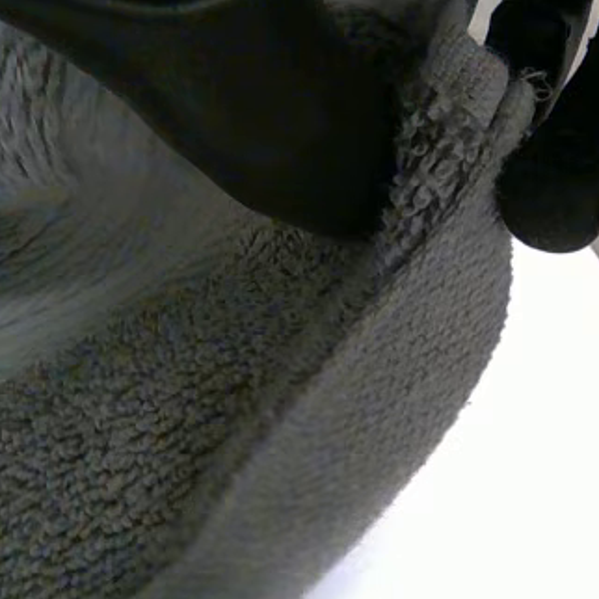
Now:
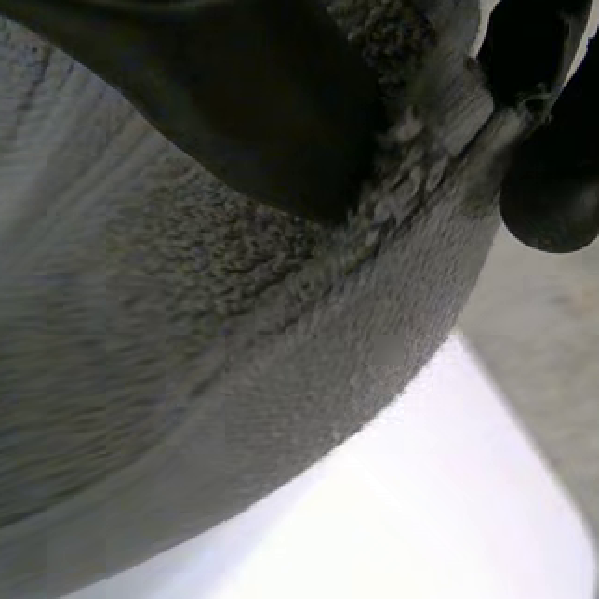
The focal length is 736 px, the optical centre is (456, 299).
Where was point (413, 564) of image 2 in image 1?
out of view
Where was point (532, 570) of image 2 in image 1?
out of view
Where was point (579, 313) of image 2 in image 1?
out of view
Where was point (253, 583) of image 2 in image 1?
out of view
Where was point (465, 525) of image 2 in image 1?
out of view
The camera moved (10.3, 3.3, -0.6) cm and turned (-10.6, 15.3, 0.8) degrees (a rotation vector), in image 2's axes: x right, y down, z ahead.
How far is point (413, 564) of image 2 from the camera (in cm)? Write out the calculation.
In image 1: out of view, so can't triangulate
Estimated depth ~ 47.0 cm
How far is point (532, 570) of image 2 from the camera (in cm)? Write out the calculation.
In image 1: out of view, so can't triangulate
Estimated depth ~ 59.7 cm
